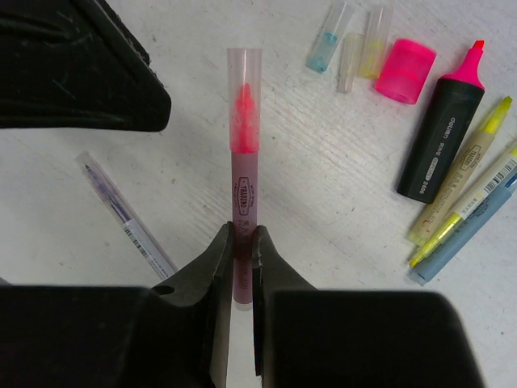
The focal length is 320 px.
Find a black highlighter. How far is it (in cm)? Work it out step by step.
Pixel: (436, 145)
Edges: (413, 199), (479, 40)
Size in pixels = √((479 − 413)² + (199 − 40)²) = 172 px
Actual size ≈ 9.9 cm
Depth = focal length × actual size ÷ size in pixels = 320 × 9.9 ÷ 172 = 18.4 cm
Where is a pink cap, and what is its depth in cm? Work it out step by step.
Pixel: (403, 71)
Edges: (385, 62), (426, 80)
Size in pixels = √((426 − 385)² + (80 − 62)²) = 45 px
Actual size ≈ 2.6 cm
Depth = focal length × actual size ÷ size in pixels = 320 × 2.6 ÷ 45 = 18.5 cm
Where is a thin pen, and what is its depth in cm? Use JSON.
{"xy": [121, 219], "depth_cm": 21.6}
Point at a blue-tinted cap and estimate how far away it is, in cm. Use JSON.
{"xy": [325, 38], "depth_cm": 19.4}
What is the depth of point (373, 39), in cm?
19.2
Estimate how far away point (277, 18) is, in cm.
19.3
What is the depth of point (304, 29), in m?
0.19
